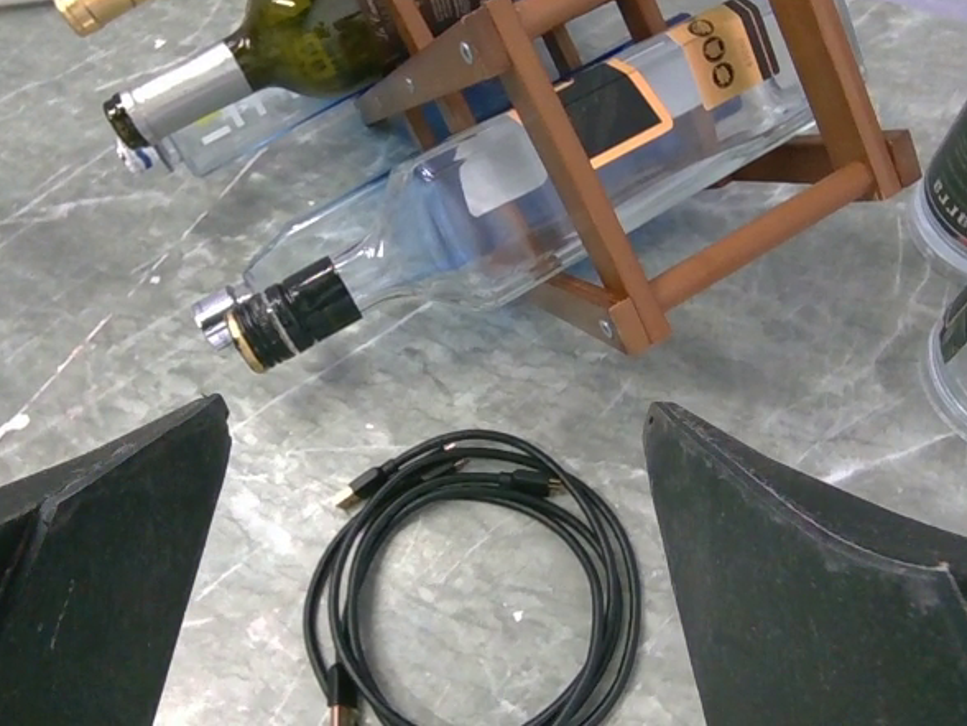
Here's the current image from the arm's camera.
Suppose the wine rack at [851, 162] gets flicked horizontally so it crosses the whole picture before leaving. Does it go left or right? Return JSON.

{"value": "left"}

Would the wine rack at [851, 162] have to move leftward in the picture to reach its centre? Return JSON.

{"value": "yes"}

